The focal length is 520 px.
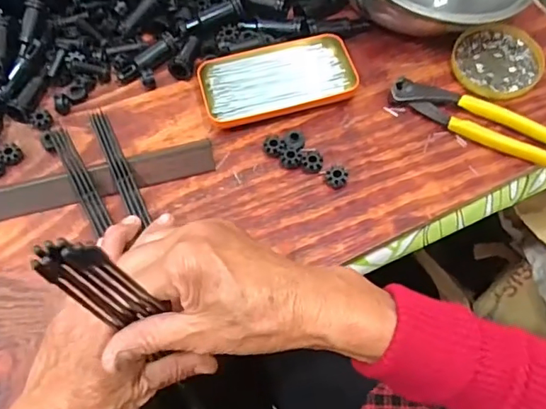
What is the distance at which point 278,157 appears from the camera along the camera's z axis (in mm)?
472

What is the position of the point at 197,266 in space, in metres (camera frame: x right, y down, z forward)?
(-0.040, 0.033, 0.279)

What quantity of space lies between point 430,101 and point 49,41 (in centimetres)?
38.1

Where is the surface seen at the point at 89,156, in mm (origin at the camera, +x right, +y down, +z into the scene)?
(-173, -46, 490)

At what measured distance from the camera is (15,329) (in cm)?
41.0

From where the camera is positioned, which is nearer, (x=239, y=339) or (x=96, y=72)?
(x=239, y=339)

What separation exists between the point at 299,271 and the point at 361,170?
19.5cm

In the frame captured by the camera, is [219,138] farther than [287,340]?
Yes

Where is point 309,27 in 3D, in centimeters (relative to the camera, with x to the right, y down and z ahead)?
(3.6, -17.7, 52.2)

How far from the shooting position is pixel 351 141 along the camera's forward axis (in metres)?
0.486

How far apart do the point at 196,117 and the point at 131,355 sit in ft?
0.884

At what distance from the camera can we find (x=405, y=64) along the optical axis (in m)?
0.525

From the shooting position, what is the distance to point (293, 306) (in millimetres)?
284

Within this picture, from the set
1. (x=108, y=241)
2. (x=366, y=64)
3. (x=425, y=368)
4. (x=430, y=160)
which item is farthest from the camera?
(x=366, y=64)

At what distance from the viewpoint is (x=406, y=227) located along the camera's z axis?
0.448 meters

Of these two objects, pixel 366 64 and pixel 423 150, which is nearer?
pixel 423 150

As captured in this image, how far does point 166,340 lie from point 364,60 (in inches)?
14.12

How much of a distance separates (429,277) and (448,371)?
0.763m

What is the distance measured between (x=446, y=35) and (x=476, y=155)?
14.3 cm

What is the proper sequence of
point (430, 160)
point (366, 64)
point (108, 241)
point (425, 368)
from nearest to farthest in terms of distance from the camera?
point (425, 368) → point (108, 241) → point (430, 160) → point (366, 64)

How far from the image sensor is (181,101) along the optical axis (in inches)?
20.24

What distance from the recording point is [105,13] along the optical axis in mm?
533

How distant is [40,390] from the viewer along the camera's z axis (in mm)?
350
